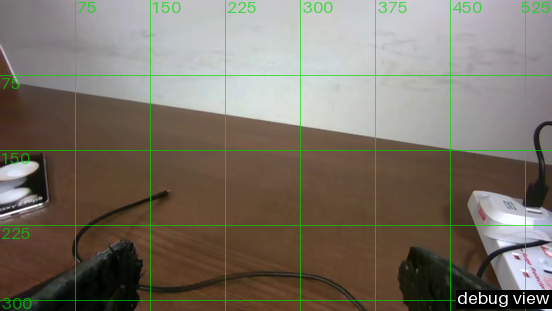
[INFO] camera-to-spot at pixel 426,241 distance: 34.0 centimetres
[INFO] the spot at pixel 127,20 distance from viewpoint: 66.0 centimetres
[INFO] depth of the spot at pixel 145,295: 26.6 centimetres
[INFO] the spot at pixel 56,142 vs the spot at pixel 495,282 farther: the spot at pixel 56,142
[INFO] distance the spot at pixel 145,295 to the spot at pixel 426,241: 32.0 centimetres
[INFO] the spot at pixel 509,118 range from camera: 51.0 centimetres
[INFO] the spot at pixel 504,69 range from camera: 47.9 centimetres
